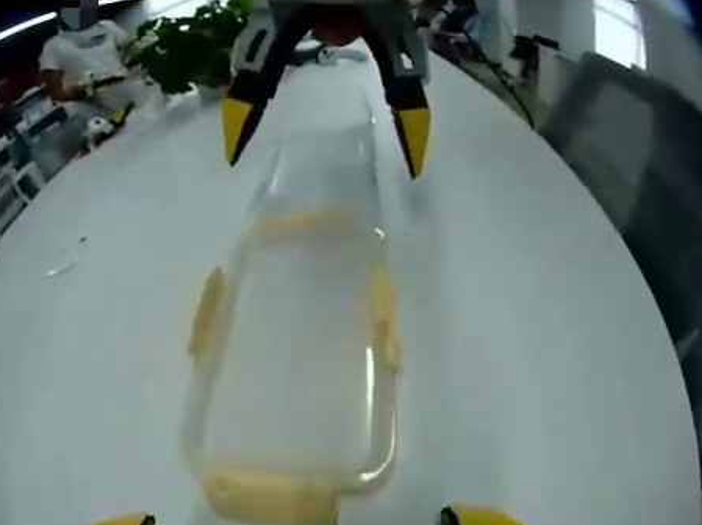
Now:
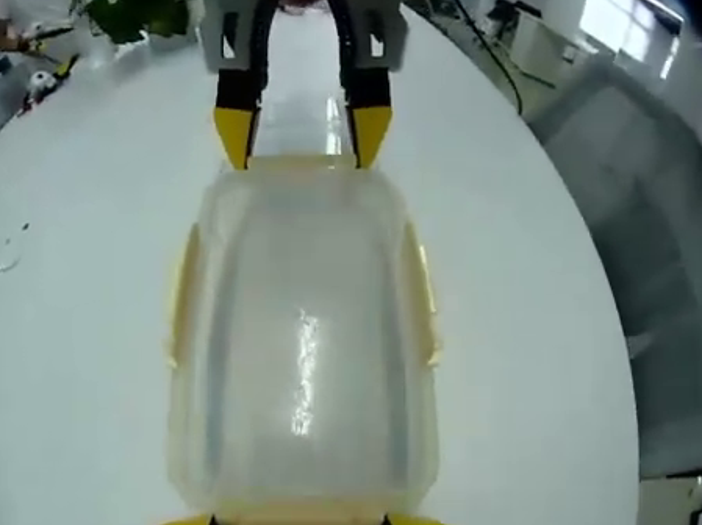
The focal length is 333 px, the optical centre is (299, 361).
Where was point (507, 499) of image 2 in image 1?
[553, 466]
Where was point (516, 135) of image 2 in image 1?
[531, 144]
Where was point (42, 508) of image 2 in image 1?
[55, 471]
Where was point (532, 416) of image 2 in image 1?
[570, 377]
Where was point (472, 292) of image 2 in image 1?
[494, 266]
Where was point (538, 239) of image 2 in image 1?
[557, 223]
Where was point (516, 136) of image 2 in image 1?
[531, 145]
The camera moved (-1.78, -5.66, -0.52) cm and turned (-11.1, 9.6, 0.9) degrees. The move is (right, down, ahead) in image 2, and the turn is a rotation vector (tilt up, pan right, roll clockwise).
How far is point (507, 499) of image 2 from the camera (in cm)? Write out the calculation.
Match in image 1: (553, 466)
Lens distortion: too large to triangulate
Estimated depth ≈ 15.3 cm
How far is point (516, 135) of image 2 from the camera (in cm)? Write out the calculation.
Match in image 1: (531, 144)
Lens distortion: too large to triangulate
Estimated depth ≈ 25.6 cm
